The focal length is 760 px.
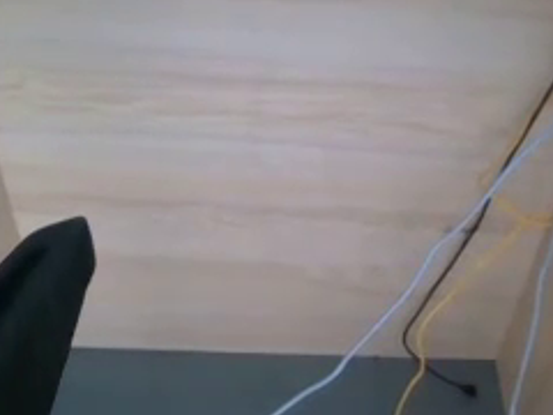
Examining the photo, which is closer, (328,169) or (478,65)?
(478,65)

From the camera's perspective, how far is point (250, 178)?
1046 mm

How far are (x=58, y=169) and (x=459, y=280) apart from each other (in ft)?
1.898

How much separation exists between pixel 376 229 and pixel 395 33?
0.297 metres

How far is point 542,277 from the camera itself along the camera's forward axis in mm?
1089

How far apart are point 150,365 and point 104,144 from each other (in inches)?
15.79

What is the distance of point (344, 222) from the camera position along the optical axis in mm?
1091

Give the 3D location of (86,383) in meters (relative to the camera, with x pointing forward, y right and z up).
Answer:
(1.217, -0.291, -0.277)

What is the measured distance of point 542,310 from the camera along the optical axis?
1.080 m

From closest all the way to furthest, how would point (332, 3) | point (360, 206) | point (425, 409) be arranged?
point (332, 3)
point (360, 206)
point (425, 409)

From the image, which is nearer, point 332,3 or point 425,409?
point 332,3

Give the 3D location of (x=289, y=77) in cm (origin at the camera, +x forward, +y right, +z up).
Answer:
(94.6, 1.5, 14.6)

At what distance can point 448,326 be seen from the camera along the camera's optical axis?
1221mm

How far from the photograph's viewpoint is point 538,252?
3.630ft

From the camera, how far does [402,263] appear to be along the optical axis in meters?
1.135

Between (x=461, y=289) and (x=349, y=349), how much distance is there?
0.712ft

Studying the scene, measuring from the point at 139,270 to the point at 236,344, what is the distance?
213 mm

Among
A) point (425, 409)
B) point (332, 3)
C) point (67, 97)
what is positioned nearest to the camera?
point (332, 3)

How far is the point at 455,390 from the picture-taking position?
4.011ft

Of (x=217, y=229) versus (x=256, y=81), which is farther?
(x=217, y=229)

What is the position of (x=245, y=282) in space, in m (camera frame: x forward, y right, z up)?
(1.172, -0.046, -0.118)

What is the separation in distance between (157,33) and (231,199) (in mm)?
249

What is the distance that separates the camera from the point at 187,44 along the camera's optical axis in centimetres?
92.3
